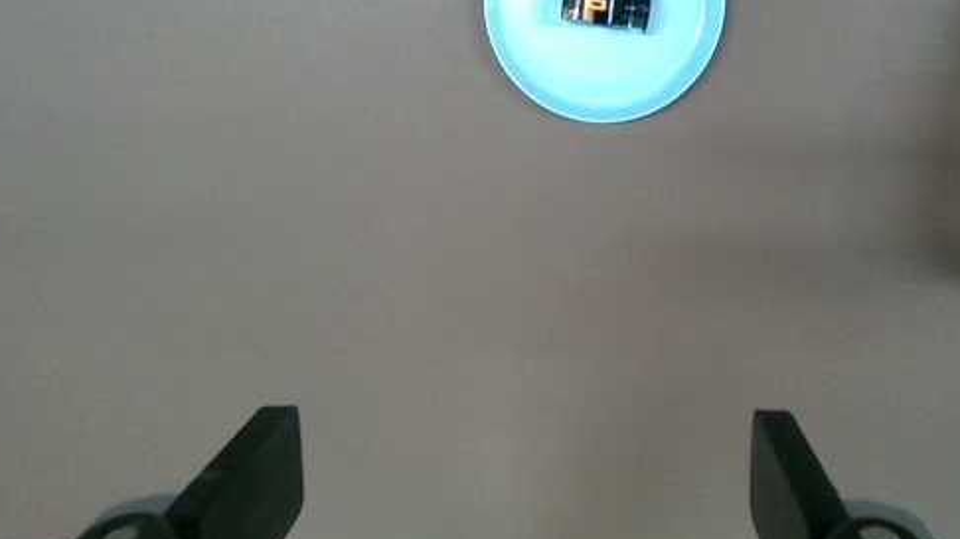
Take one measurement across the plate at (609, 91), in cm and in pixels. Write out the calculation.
True span ≈ 18.8 cm
Edges: (482, 0), (725, 0)
Span in the image = 725 - 482 = 243 px
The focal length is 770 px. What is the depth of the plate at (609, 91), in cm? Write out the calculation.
Depth = focal length × true span / span in the image = 770 × 18.8 / 243 = 59.6 cm
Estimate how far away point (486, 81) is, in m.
0.620
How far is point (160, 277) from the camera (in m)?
0.658
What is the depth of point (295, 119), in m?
0.631
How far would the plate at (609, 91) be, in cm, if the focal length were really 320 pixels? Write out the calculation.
Depth = focal length × true span / span in the image = 320 × 18.8 / 243 = 24.8 cm
